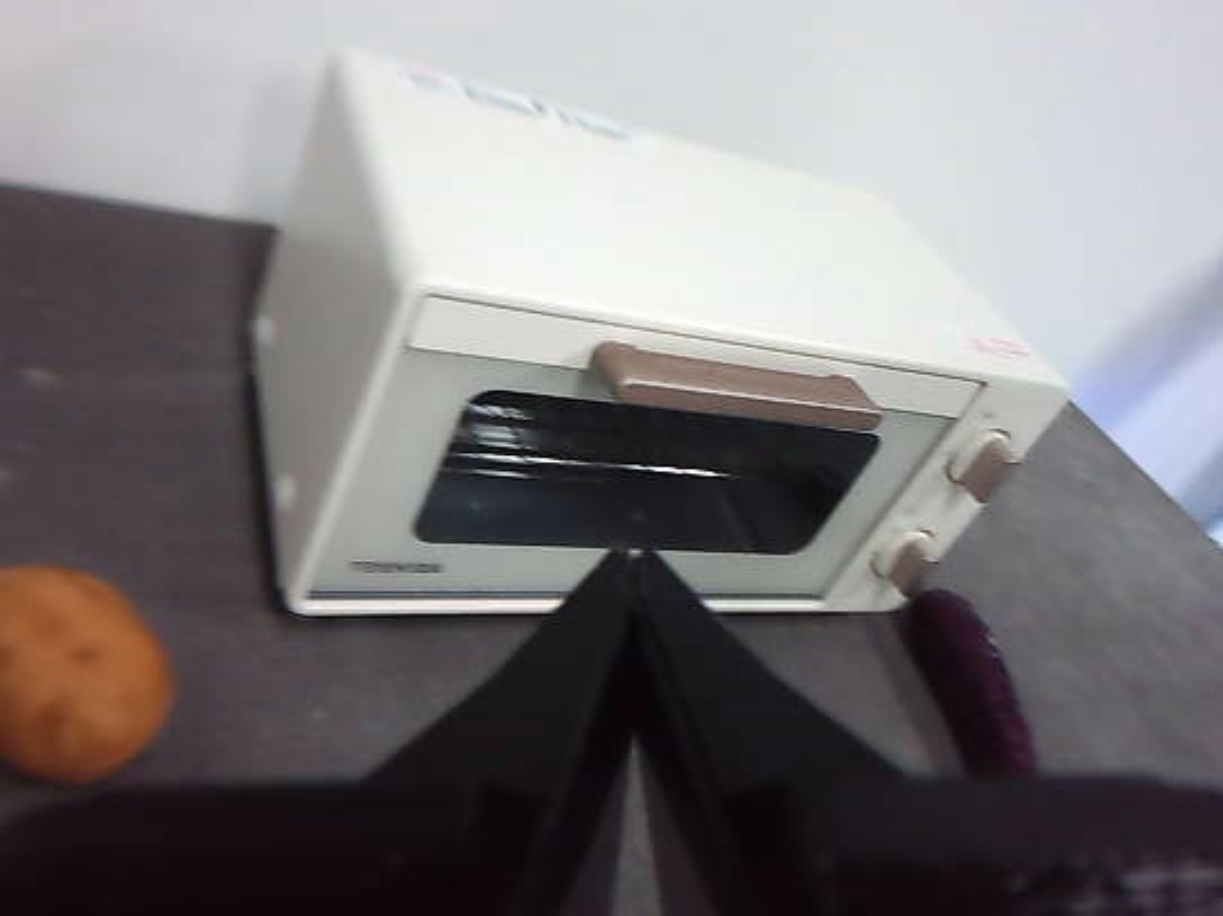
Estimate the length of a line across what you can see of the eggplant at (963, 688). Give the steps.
Physical span ≈ 4.6 cm
Edge pixels: (935, 703), (1008, 667)
Apparent span = √((1008 − 935)² + (703 − 667)²) = 81 px
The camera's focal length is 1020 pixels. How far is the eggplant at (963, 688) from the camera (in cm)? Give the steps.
Depth = focal length × physical span ÷ apparent span = 1020 × 4.6 ÷ 81 = 57.9 cm
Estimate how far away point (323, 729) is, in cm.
43.3
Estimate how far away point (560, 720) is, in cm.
8.7
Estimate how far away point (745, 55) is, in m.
0.799
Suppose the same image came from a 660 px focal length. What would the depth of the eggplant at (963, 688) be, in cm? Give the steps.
Depth = focal length × physical span ÷ apparent span = 660 × 4.6 ÷ 81 = 37.5 cm
